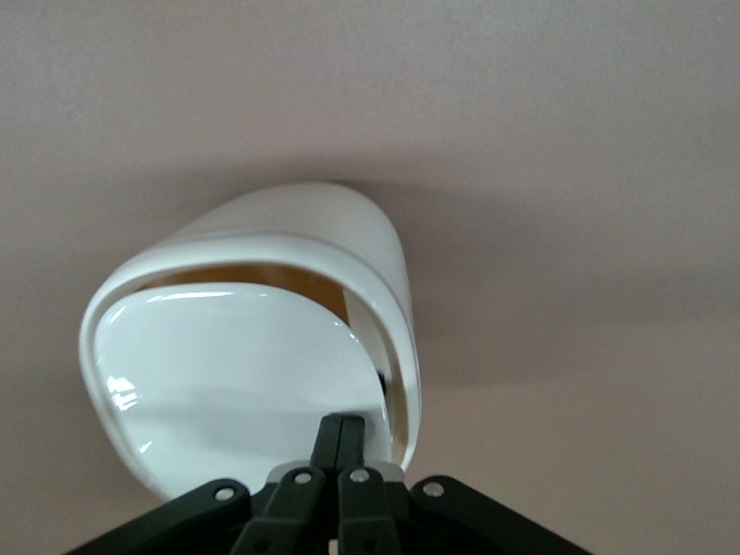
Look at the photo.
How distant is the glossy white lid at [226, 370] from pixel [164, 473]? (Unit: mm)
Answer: 65
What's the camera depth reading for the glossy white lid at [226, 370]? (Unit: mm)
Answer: 161
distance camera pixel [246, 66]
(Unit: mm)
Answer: 250
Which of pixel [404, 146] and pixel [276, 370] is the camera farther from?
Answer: pixel [404, 146]
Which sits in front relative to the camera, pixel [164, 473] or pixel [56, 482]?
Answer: pixel [164, 473]
